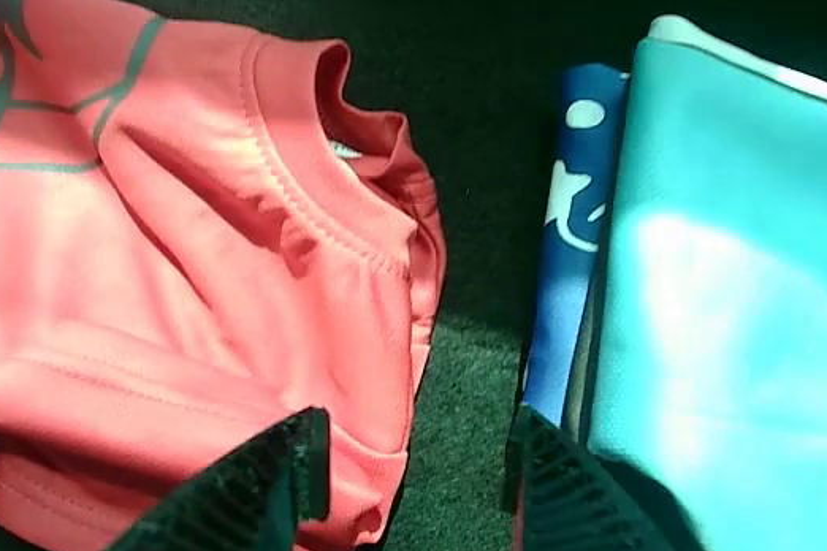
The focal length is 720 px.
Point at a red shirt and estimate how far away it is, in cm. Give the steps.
Location: (92, 265)
Opposite edges: (40, 546), (178, 20)
Size in pixels = sqrt((178 - 40)^2 + (546 - 20)^2) = 544 px
True size ≈ 17.0 cm
Depth = focal length * true size / size in pixels = 720 * 17.0 / 544 = 22.5 cm
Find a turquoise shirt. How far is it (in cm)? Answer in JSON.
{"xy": [740, 298], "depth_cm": 18.6}
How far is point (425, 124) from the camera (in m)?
0.253
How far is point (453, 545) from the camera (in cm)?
24.8
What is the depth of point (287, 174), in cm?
22.4
